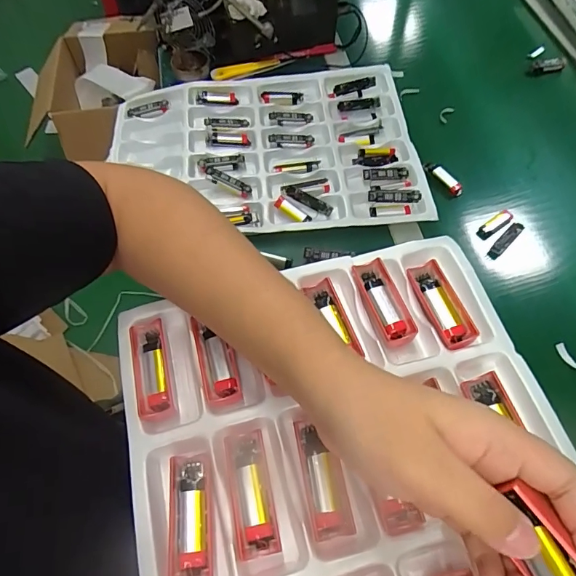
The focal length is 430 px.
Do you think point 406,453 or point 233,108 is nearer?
point 406,453

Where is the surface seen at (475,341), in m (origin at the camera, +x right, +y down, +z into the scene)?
(0.156, 0.044, 0.360)

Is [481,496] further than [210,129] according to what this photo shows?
No

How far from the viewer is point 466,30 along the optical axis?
1098 millimetres

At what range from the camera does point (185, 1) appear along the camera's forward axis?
706mm

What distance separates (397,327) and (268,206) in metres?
0.304

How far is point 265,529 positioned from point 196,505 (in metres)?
0.051

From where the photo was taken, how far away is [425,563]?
0.979 ft

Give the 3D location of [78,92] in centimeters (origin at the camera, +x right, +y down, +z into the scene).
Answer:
(-73.5, -68.7, 152.1)

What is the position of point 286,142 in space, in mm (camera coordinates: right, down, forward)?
(-3, -225, 668)

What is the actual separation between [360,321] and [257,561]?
0.642ft

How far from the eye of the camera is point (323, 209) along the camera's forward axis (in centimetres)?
60.6

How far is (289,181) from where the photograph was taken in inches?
24.90

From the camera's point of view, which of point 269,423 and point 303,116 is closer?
point 269,423

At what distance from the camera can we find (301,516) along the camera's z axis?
11.66 inches

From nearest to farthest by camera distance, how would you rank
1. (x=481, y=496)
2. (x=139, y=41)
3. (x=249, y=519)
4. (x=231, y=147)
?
1. (x=481, y=496)
2. (x=249, y=519)
3. (x=231, y=147)
4. (x=139, y=41)

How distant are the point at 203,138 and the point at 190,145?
0.024 meters

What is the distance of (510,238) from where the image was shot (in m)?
0.601

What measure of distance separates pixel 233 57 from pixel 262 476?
743mm

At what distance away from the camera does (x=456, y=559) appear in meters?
0.297

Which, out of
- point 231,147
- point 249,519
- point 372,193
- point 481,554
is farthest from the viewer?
point 231,147

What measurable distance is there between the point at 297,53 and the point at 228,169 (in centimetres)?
31.8

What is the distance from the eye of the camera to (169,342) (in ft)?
1.235
